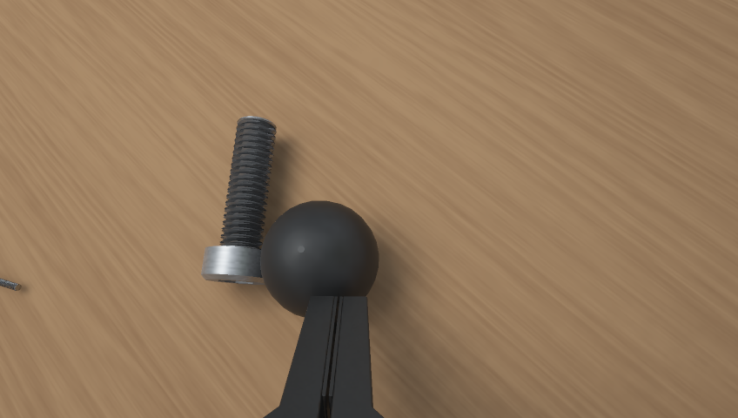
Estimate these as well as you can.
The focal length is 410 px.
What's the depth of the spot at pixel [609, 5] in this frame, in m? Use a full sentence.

Seen from the camera, the spot at pixel [609, 5] lies at a depth of 0.167m.

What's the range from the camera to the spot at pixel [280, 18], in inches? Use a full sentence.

The distance from the camera to the spot at pixel [280, 18] is 7.7in.

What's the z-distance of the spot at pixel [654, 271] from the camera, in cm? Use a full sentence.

Seen from the camera, the spot at pixel [654, 271] lies at a depth of 14.0cm.

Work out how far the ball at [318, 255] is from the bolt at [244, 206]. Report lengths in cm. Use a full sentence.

The vector from the ball at [318, 255] to the bolt at [244, 206] has a length of 4.6cm.

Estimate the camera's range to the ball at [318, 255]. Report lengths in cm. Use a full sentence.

The ball at [318, 255] has a depth from the camera of 12.1cm.

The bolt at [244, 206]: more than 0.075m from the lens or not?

yes

